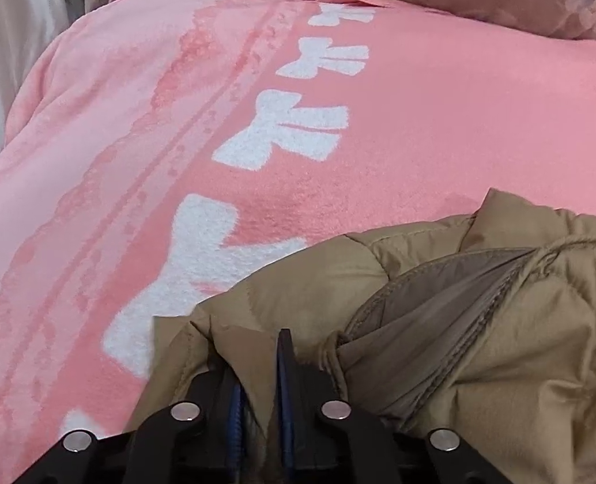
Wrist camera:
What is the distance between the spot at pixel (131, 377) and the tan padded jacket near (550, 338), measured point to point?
Approx. 18.0 cm.

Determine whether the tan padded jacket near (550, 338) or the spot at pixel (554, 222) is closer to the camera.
The tan padded jacket near (550, 338).

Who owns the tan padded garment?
I can't tell from the photo who owns it.

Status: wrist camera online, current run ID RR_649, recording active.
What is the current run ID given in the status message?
RR_649

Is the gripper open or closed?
The gripper is mostly closed, with some tan fabric pinched between its fingers.

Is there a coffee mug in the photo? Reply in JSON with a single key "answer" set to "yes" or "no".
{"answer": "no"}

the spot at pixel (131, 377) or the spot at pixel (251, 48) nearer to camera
The spot at pixel (131, 377).

